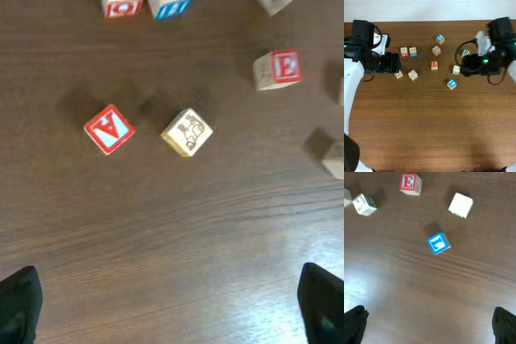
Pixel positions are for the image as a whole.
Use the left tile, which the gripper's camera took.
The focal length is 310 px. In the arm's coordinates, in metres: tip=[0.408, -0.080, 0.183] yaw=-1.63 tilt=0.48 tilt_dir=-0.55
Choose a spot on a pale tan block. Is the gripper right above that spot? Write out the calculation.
Pale tan block: pixel (186, 133)
Going straight down, the gripper lands at: (120, 201)
Gap right in the image ≈ 0.054 m
Gap up in the image ≈ 0.061 m
Image right, in the arm's axes = (cos(yaw), sin(yaw)) = (cos(-1.63), sin(-1.63)) = (-0.059, -0.998)
Image up, in the arm's axes = (-sin(yaw), cos(yaw)) = (0.998, -0.059)
Move = gap right × image right + gap up × image up = 0.054 × (-0.059, -0.998) + 0.061 × (0.998, -0.059) = (0.058, -0.057) m
New position = tip + move = (0.408, -0.080) + (0.058, -0.057) = (0.466, -0.137) m
Distance to move = √(0.058² + (-0.057)²) = 0.081 m
Lined up (within 0.02 m)? 0.081 ≥ 0.02, so no
